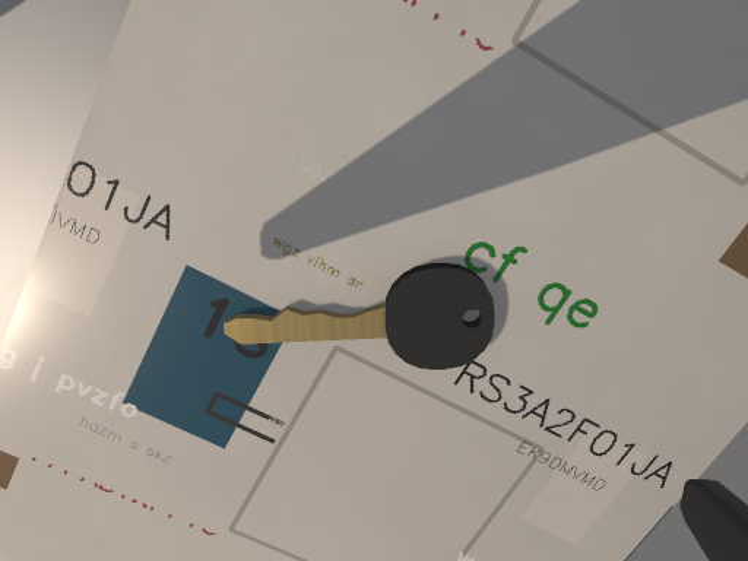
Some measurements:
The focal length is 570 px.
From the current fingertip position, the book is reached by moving 0.001 metres to the right, 0.027 metres up and 0.046 metres forward.
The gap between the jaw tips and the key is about 0.047 metres.
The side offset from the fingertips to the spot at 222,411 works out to 0.023 metres to the left.
